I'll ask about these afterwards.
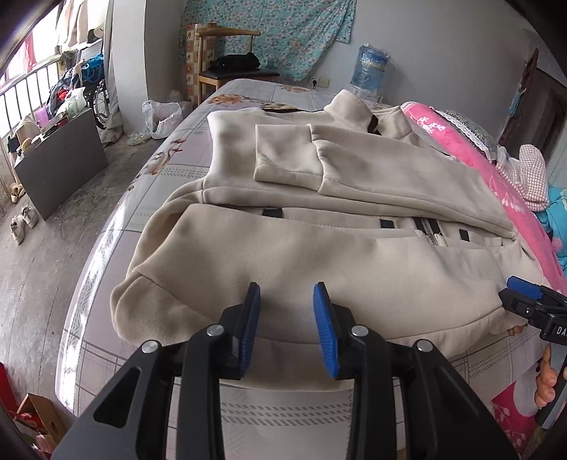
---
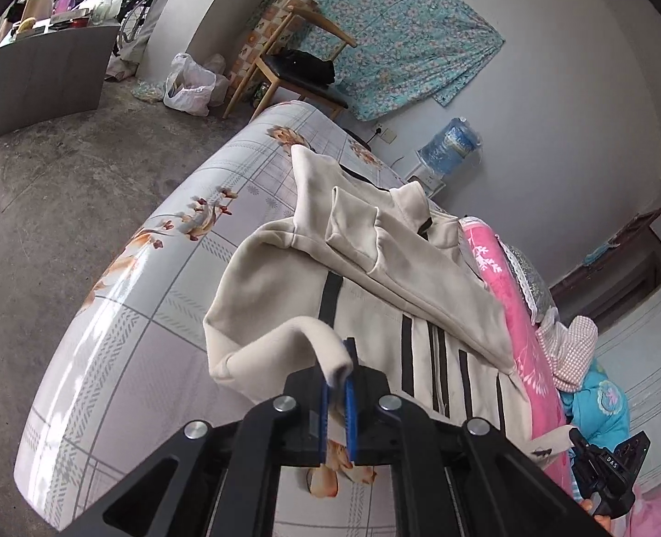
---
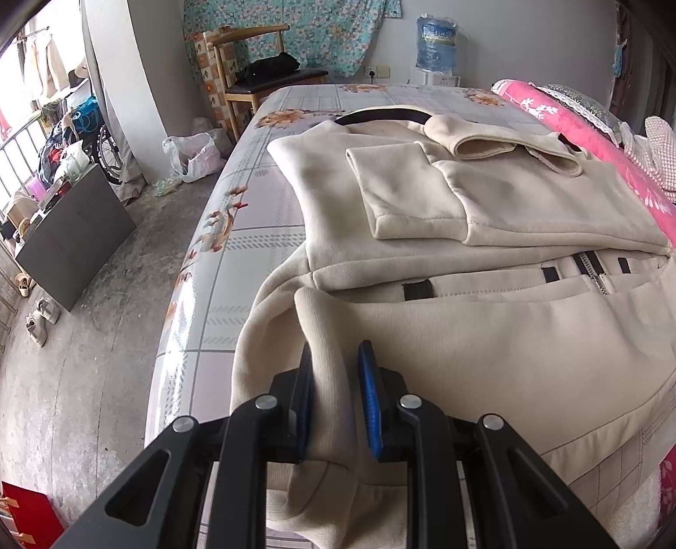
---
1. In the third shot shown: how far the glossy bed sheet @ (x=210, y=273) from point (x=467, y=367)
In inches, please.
6.5
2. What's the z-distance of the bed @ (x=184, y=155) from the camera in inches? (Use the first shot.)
8.8
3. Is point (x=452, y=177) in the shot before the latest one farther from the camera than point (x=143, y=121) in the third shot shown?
yep
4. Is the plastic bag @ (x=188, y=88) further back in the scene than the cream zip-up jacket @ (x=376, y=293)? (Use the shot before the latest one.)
yep
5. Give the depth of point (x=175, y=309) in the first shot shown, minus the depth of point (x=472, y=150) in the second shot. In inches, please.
-57.8
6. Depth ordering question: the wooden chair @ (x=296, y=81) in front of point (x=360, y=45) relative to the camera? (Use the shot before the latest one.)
yep
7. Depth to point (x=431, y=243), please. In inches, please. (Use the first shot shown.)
6.4
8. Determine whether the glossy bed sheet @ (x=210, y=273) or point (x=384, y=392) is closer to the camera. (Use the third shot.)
point (x=384, y=392)
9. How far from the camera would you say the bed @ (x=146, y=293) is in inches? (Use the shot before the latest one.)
6.4
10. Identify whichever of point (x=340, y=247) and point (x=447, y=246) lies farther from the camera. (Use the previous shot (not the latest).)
point (x=447, y=246)
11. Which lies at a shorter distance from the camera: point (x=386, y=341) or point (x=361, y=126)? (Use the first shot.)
point (x=386, y=341)
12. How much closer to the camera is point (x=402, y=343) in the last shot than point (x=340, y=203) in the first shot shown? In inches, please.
2.4
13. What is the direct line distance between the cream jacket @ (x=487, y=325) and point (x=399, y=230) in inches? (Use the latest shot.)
2.9
